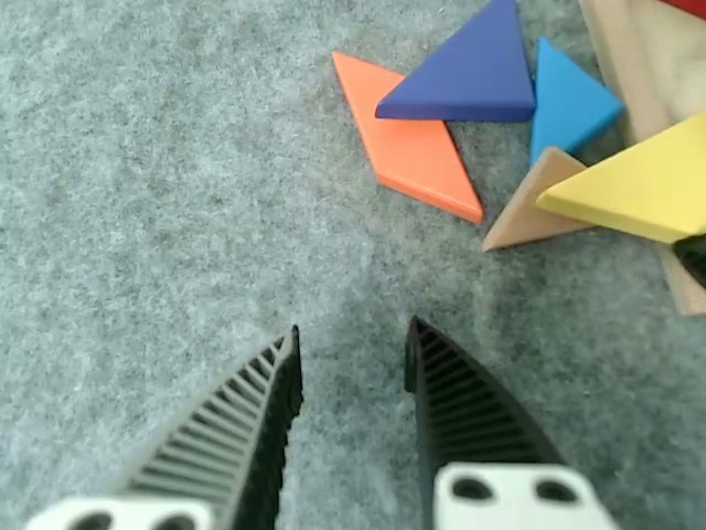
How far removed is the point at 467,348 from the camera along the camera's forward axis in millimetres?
137

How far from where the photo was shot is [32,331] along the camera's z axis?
153mm

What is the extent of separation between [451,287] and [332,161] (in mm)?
51

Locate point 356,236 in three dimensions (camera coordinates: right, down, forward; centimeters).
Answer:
(0.4, -0.7, 14.7)

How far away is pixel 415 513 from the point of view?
0.425 feet

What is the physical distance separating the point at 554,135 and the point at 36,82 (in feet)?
0.55

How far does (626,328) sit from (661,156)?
0.04 metres

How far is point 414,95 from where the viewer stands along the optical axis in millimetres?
143

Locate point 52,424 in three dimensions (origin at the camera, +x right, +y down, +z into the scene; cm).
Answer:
(-8.4, 4.8, 14.7)

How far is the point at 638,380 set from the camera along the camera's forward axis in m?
0.13

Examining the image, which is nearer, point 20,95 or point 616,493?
point 616,493

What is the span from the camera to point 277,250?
14.9 cm

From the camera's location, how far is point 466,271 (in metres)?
0.14

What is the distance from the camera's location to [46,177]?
6.35 inches

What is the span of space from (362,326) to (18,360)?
0.10 m

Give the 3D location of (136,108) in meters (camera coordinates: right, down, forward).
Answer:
(-0.066, -0.048, 0.162)

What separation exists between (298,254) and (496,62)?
0.257 feet

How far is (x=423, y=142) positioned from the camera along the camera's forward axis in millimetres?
145

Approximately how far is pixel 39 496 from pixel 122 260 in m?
0.07
